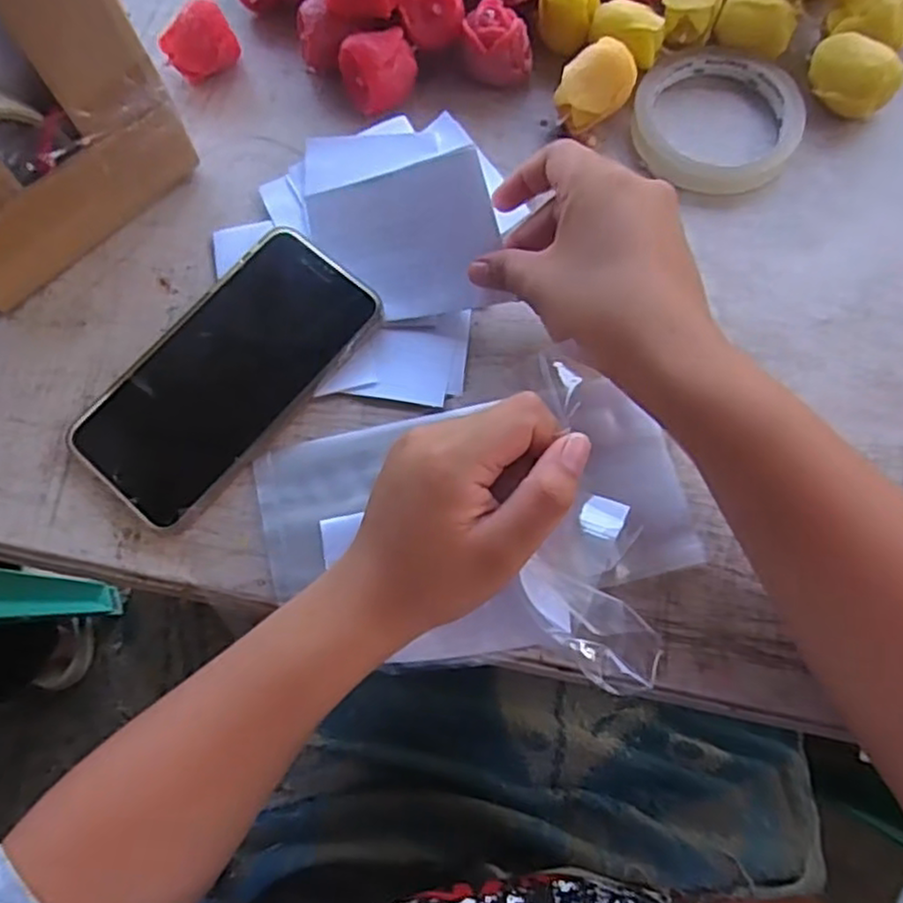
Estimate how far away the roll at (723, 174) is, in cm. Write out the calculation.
Edge pixels: (630, 122), (806, 122)
True span ≈ 9.8 cm
Span in the image = 806 - 630 = 176 px
Focal length ≈ 710 px
Distance = focal length * true span / span in the image = 710 * 9.8 / 176 = 39.5 cm
